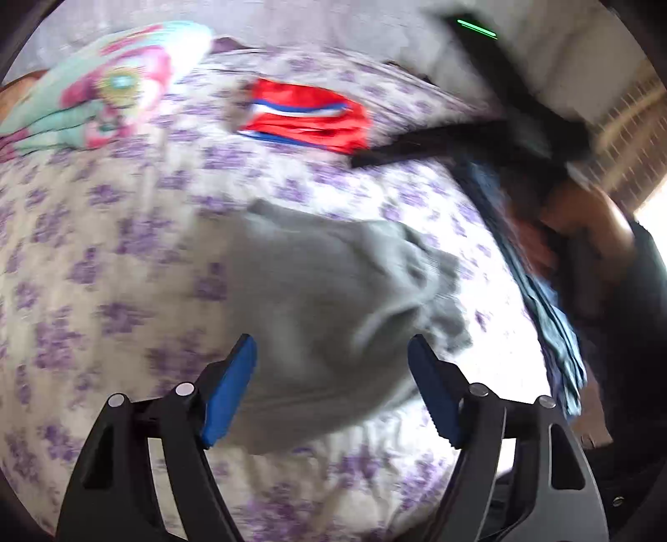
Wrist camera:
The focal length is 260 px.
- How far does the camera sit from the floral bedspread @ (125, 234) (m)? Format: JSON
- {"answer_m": 0.21}
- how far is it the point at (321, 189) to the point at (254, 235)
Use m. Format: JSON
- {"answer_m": 0.16}
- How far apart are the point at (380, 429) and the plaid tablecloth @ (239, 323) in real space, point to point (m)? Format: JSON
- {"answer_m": null}
